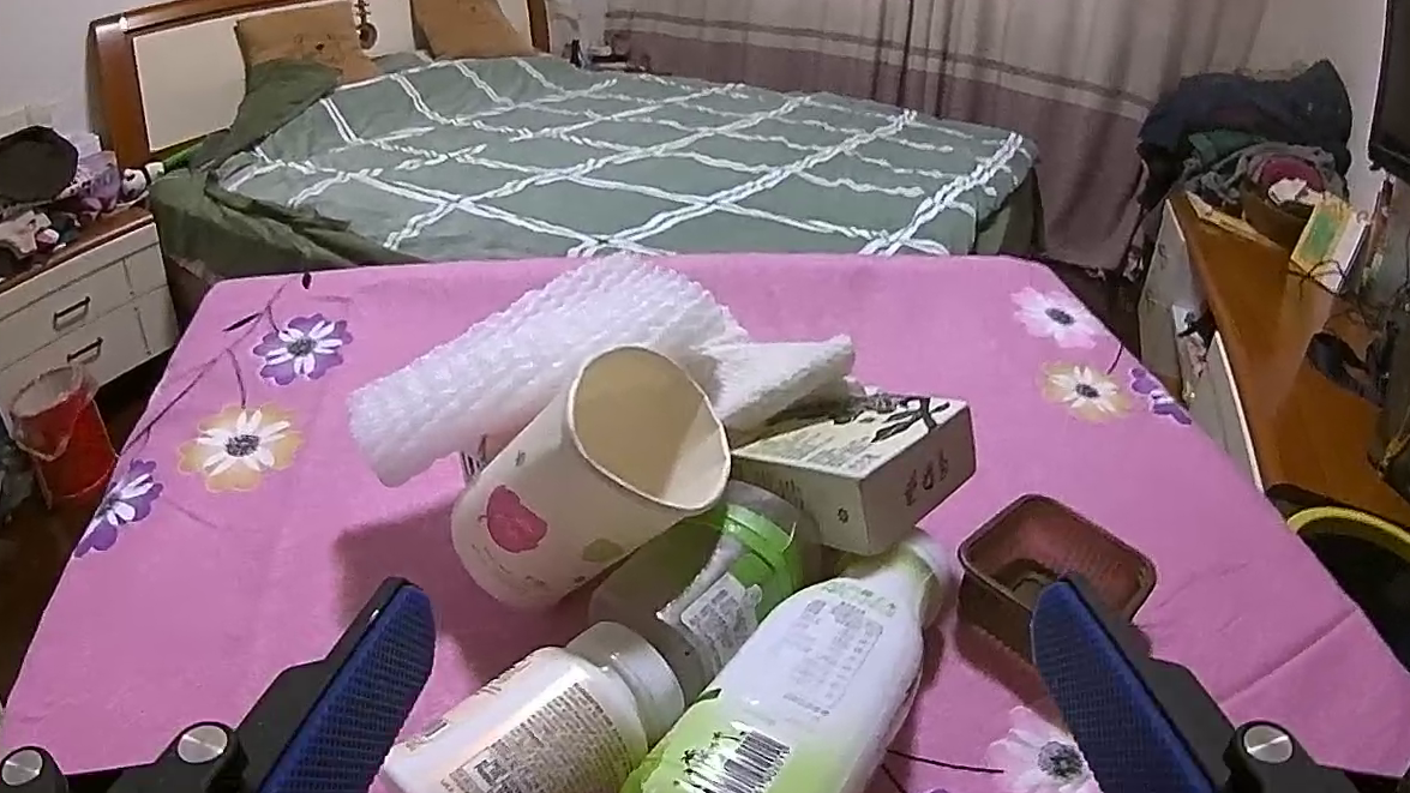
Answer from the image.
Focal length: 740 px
Prompt: In standard image coordinates, where y grows downward, which of the white paper cup or the white bubble-wrap roll has the smaller y value?
Response: the white bubble-wrap roll

Prompt: With 12 o'clock as straight ahead, which is closer to the direction of the small brown tin at (1063,533) for a viewer in front of the camera looking back at it: 3 o'clock or 9 o'clock?
Response: 9 o'clock

